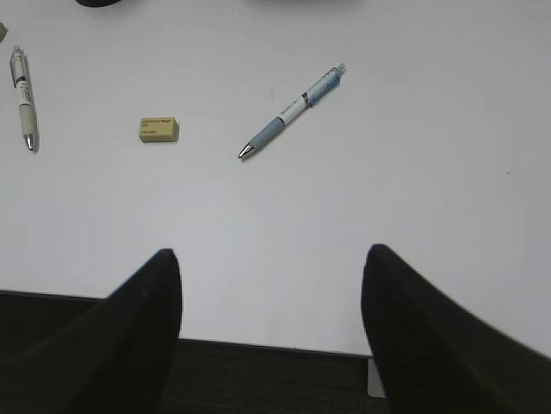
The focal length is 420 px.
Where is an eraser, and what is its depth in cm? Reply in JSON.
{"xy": [156, 129], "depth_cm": 39.1}
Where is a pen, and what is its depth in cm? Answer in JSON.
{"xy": [330, 81], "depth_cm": 41.0}
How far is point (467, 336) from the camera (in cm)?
7.5
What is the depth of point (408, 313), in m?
0.087
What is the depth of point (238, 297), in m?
0.324
